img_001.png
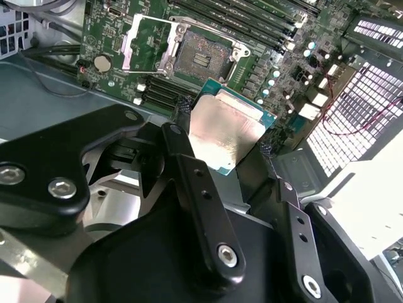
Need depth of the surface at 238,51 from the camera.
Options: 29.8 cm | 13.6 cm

29.8 cm

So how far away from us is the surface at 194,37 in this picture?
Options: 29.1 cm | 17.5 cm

29.1 cm

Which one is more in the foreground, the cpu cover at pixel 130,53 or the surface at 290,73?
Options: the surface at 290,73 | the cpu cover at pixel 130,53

the cpu cover at pixel 130,53

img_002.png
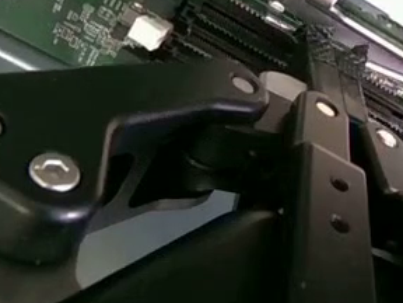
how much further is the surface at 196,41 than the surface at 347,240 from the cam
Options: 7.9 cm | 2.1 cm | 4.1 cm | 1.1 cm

7.9 cm

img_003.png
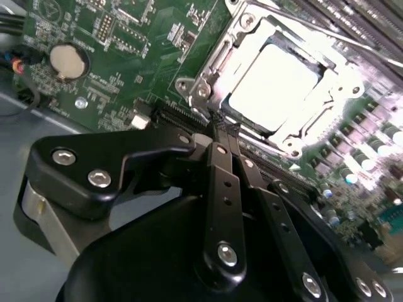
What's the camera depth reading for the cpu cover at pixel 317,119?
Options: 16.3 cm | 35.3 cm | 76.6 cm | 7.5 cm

16.3 cm

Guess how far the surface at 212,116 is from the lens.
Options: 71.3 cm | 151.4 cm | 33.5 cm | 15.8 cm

15.8 cm

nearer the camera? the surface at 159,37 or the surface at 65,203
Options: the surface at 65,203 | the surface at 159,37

the surface at 65,203

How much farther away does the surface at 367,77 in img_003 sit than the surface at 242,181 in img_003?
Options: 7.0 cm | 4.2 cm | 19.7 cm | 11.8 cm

4.2 cm

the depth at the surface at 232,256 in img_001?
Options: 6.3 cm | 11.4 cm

6.3 cm

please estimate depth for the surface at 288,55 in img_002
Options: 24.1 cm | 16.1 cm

16.1 cm

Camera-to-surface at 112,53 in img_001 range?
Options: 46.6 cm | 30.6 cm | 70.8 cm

30.6 cm

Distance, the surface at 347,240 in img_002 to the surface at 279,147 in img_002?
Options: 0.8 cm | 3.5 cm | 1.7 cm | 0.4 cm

3.5 cm

